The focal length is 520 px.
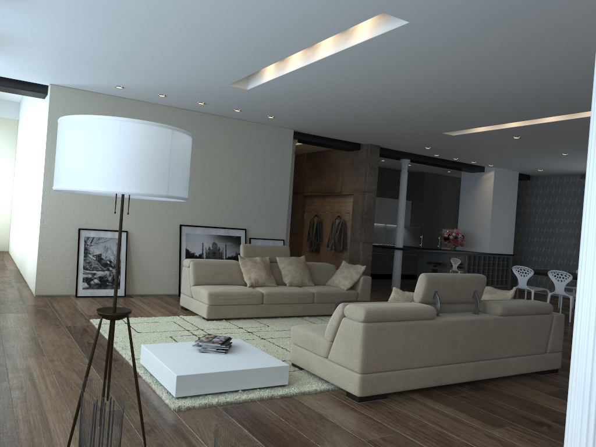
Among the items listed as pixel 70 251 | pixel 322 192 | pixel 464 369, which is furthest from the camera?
pixel 322 192

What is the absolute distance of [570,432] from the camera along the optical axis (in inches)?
79.0

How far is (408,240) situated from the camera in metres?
14.7

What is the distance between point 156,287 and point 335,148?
465 centimetres

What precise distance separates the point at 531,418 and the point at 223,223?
597 centimetres

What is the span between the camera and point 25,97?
460 inches

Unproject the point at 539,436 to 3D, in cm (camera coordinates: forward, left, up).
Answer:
(339, -158, -140)

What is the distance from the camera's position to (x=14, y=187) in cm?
1311

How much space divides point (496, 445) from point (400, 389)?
898 millimetres

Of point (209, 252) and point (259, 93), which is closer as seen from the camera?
point (259, 93)

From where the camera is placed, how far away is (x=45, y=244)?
7.31 metres

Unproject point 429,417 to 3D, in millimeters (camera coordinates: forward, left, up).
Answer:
(3607, -921, -1352)

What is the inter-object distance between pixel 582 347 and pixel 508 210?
37.8ft

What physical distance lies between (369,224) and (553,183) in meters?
5.73

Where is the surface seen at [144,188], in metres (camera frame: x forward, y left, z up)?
(2.54, 0.76, 0.17)

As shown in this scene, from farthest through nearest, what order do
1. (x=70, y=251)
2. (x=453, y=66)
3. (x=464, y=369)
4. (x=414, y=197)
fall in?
1. (x=414, y=197)
2. (x=70, y=251)
3. (x=453, y=66)
4. (x=464, y=369)

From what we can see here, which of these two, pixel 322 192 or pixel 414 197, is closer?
pixel 322 192

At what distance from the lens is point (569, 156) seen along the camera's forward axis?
1012cm

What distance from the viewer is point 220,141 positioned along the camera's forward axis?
8.65 metres

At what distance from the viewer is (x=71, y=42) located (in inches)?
212

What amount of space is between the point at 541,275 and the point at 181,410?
26.5ft

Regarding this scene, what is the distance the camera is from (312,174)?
12019mm
